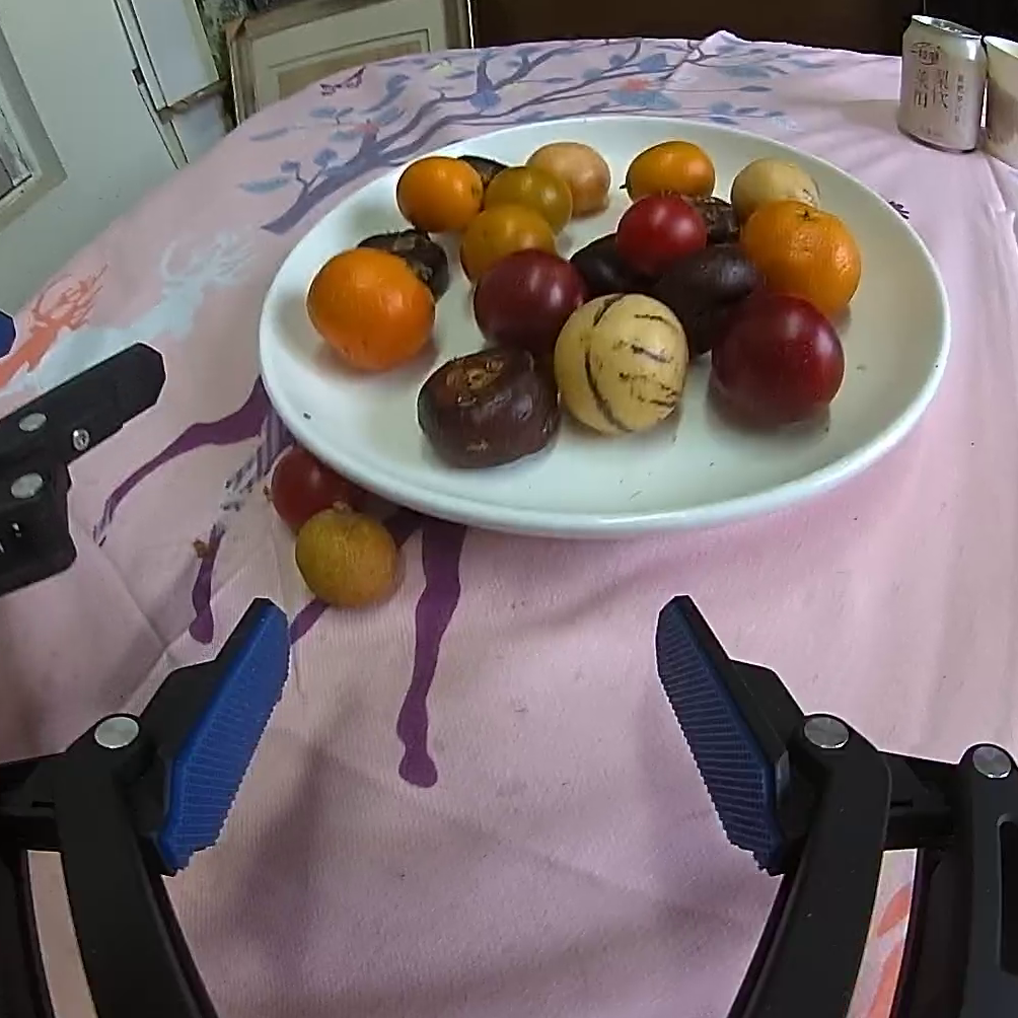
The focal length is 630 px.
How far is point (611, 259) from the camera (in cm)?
21.2
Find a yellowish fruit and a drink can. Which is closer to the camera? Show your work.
Yellowish fruit: at (348, 557), depth ≈ 16.2 cm
Drink can: at (941, 78), depth ≈ 27.0 cm
Depths: 16.2 < 27.0
Answer: yellowish fruit
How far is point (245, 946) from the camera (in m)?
0.107
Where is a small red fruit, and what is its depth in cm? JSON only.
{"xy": [307, 486], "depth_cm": 18.2}
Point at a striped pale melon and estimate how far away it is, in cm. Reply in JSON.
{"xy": [622, 362], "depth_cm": 16.4}
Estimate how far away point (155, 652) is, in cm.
17.3
